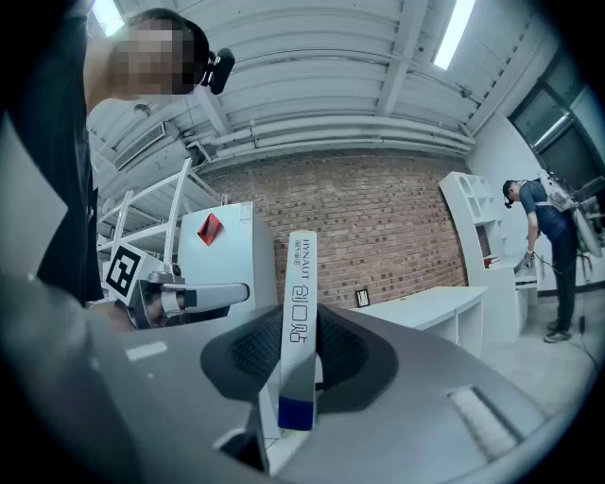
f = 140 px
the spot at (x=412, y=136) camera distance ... 139 centimeters
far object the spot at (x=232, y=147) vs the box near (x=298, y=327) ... The spot at (x=232, y=147)
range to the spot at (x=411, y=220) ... 135 centimeters
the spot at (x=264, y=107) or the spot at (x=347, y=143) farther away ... The spot at (x=347, y=143)
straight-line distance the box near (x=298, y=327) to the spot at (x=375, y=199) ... 164 centimeters
